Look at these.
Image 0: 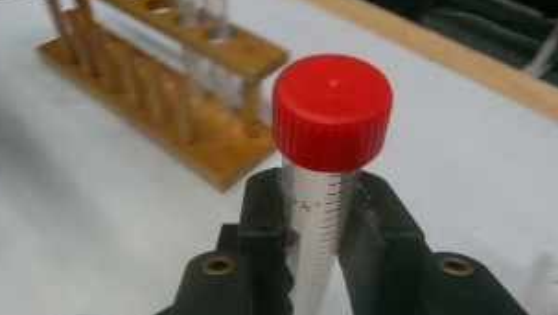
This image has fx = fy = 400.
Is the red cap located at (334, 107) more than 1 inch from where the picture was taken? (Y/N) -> Y
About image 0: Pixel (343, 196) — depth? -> I'd say 2.9 inches.
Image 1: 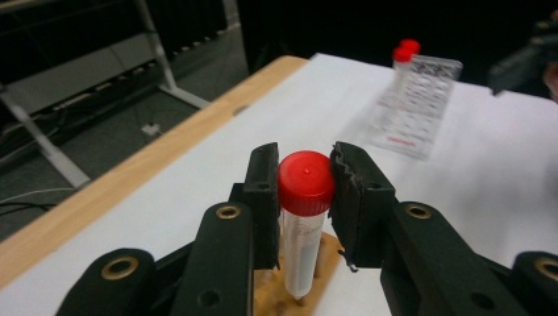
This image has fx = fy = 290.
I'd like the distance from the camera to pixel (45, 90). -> 54.1 inches or so.
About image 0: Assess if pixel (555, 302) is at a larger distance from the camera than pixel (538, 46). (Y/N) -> N
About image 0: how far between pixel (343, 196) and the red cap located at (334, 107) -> Close to 0.8 inches.
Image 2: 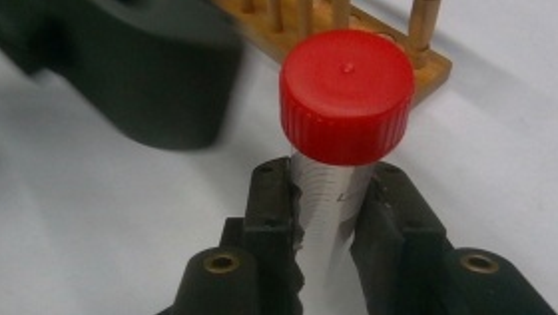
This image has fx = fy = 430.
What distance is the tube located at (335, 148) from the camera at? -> Roughly 2.5 inches.
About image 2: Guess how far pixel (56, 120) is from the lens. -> Somewhere near 11.2 inches.
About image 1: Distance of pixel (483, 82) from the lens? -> 32.9 inches.
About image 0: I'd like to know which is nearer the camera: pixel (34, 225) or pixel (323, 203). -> Going with pixel (323, 203).
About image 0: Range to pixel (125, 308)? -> It's roughly 8.8 inches from the lens.
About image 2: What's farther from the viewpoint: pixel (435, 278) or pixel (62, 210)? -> Pixel (62, 210) is farther.
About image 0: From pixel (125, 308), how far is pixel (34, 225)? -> Estimated: 3.6 inches.
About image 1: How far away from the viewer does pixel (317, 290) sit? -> The camera is 10.2 inches from pixel (317, 290).
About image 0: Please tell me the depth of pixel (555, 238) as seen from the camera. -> 11.0 inches or so.
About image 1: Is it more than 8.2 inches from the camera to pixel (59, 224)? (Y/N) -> Y
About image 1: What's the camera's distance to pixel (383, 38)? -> 40.5 inches from the camera.
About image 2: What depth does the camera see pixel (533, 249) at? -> That's 8.3 inches.
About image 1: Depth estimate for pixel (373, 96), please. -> I'd estimate 20.2 inches.
